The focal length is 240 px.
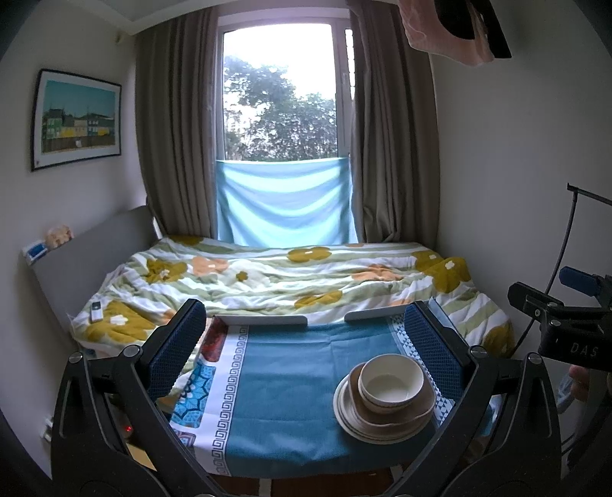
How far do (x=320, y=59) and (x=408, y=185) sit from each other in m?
1.164

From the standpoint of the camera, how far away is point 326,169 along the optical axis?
1685mm

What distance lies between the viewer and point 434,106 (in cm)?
134.3

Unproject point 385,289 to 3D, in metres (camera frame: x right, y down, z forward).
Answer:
(0.362, 0.252, 1.015)

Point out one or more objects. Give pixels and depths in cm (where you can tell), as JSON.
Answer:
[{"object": "flowered quilt", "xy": [291, 275], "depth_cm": 124.4}, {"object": "blue-clothed table", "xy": [291, 386], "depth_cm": 43.1}, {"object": "brown square plate", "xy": [425, 411], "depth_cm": 27.6}, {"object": "curtained window", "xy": [283, 103]}]

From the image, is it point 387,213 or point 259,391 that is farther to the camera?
point 387,213

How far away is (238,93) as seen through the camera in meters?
1.479

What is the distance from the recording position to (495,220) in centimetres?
94.8

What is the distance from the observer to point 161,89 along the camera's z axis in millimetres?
1202

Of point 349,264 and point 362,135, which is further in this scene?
point 362,135

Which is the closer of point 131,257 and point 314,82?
point 131,257

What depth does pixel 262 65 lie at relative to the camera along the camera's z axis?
1.423 meters

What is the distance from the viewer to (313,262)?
1.340 meters

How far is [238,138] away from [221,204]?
0.514 metres

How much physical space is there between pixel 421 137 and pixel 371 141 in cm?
36.9

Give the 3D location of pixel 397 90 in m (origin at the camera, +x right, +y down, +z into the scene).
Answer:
(0.622, -0.977, 1.307)

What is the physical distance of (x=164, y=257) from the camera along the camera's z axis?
1278mm

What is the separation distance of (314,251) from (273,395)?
107.7cm
